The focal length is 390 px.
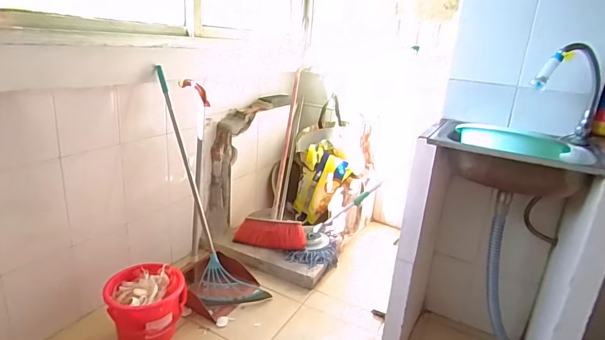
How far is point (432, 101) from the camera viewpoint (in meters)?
1.994

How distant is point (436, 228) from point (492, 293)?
0.298 metres

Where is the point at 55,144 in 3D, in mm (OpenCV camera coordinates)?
(-725, -74, 1136)

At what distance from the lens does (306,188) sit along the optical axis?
197.9 centimetres

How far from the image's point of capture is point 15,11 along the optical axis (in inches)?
38.28

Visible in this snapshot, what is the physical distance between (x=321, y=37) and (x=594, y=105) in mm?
1537

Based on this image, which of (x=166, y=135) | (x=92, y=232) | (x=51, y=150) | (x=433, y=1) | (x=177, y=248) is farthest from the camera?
(x=433, y=1)

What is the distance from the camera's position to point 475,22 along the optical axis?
1.233 metres

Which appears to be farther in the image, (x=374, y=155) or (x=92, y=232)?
(x=374, y=155)

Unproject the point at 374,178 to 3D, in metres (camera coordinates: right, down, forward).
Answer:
(0.400, 0.046, 2.134)

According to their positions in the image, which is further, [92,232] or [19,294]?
[92,232]

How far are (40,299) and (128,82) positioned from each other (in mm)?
726

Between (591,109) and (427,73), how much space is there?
100.6 cm

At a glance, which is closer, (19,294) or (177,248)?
(19,294)

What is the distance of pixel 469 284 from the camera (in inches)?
52.53

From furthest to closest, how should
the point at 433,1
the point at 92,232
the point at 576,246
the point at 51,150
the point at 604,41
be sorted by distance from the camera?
1. the point at 433,1
2. the point at 92,232
3. the point at 51,150
4. the point at 604,41
5. the point at 576,246

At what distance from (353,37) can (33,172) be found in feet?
5.587

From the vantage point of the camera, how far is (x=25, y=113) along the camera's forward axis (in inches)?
40.78

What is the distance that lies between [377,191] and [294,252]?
2.371 feet

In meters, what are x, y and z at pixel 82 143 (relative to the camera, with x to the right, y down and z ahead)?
(-0.689, -0.082, 1.212)

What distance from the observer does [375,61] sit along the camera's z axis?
2176mm

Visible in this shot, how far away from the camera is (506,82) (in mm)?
1187

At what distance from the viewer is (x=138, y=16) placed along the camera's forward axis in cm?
133.7
